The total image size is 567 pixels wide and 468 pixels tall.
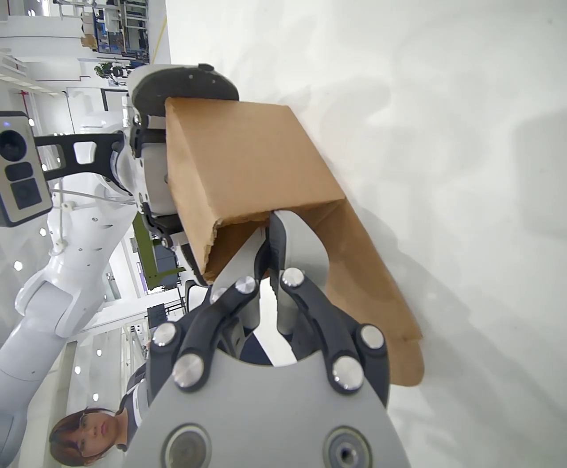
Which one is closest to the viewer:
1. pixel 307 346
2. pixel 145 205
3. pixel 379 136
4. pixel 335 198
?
pixel 307 346

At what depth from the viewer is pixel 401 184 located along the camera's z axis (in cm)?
9.0

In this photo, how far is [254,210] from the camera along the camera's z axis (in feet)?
0.330

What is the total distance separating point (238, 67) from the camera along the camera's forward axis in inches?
7.65

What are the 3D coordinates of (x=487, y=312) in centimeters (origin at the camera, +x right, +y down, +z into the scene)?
(7.9, 3.4, 7.0)

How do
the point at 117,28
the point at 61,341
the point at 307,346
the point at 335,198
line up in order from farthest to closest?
1. the point at 117,28
2. the point at 61,341
3. the point at 335,198
4. the point at 307,346

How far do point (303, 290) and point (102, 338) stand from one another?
7.633 m

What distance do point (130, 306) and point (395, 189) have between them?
716.4cm

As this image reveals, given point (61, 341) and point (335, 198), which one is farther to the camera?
point (61, 341)

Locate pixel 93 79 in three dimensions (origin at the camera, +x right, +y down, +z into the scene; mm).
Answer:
(-4277, -3382, 4673)

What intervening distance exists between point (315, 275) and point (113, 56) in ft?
21.547

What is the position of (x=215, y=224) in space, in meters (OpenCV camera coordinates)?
(-0.027, 0.001, 0.095)

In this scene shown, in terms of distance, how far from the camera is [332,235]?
0.132 m

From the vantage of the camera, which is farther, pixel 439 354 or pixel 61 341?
pixel 61 341

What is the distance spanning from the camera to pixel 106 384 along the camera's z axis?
14.899ft

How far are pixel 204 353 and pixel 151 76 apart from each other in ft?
0.391

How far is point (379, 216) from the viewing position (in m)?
0.103

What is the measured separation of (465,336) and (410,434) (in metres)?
0.086

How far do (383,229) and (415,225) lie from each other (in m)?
0.016

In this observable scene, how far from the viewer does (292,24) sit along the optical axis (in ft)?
0.407

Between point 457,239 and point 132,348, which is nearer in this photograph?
point 457,239

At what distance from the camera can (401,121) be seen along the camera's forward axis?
0.084 metres

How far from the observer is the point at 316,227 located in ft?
0.460
